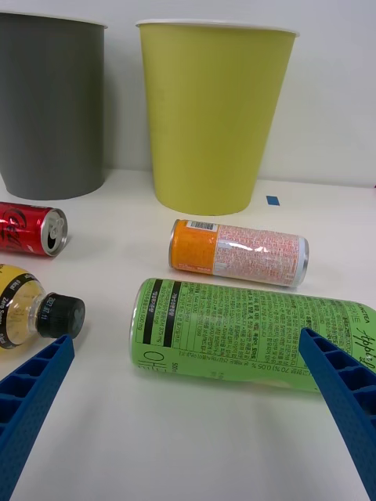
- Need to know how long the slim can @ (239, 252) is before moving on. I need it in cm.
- 13.2cm
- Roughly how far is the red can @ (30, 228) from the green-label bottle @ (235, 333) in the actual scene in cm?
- 23.7cm
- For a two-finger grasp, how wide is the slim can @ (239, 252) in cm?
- 5.1cm
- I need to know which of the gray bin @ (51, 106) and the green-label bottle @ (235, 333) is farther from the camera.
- the gray bin
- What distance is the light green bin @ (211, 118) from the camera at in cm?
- 36.7cm
